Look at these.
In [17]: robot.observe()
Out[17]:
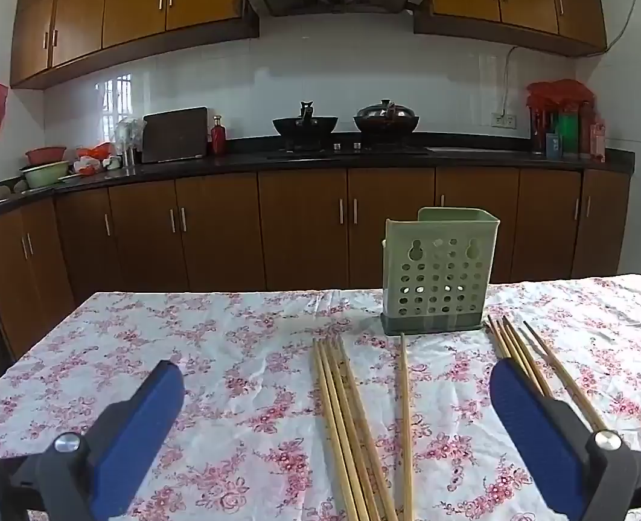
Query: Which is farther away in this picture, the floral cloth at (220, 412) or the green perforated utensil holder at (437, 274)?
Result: the green perforated utensil holder
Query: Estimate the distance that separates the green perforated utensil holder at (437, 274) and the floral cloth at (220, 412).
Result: 1 foot
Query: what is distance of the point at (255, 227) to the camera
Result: 5 feet
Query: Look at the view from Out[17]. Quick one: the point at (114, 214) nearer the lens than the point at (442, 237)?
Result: no
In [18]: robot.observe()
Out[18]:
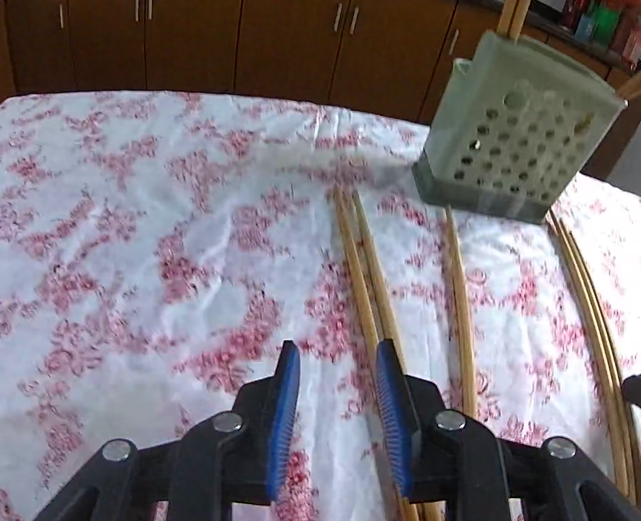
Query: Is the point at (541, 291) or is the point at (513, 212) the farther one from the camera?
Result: the point at (513, 212)
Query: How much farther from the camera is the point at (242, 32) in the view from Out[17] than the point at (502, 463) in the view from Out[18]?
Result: 5 feet
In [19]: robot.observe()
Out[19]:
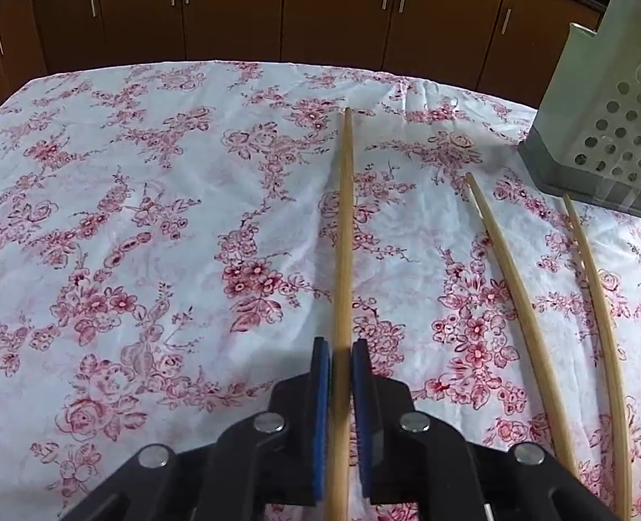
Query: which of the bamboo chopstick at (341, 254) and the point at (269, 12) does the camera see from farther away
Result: the point at (269, 12)
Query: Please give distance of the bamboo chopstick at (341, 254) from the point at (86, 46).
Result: 5 feet
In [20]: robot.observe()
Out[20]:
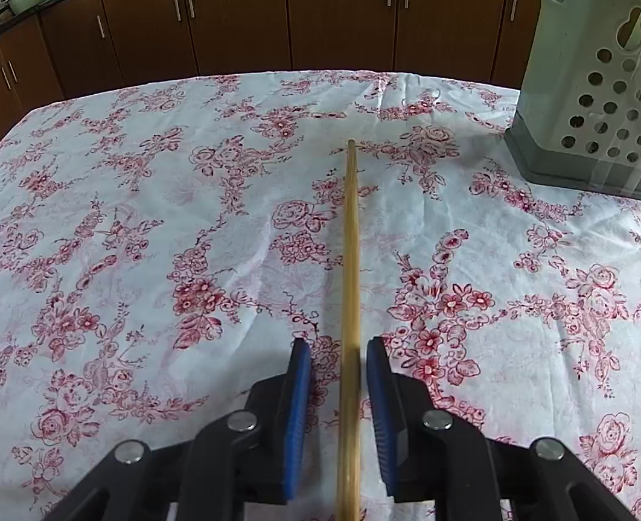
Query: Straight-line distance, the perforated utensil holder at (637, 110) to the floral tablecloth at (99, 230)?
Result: 1 foot
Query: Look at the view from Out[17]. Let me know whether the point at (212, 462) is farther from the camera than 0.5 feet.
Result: yes
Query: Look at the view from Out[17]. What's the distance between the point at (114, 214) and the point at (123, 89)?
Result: 3 feet
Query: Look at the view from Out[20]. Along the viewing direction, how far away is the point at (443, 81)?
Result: 1 foot
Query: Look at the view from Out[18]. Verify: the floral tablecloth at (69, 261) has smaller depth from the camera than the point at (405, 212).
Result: yes
